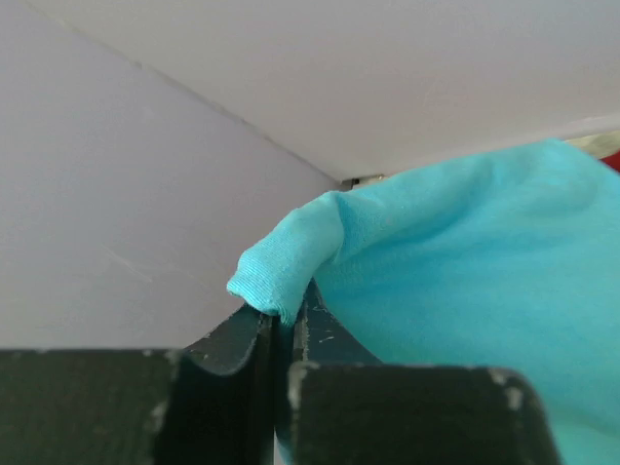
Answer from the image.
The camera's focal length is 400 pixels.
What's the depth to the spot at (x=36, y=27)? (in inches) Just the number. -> 10.8
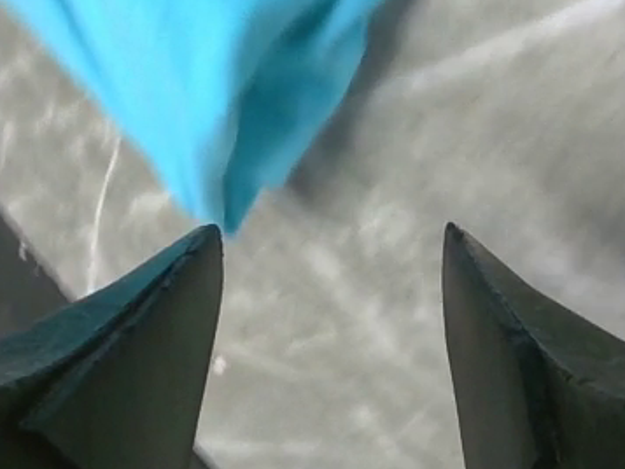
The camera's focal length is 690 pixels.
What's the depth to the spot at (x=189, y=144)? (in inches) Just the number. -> 7.3
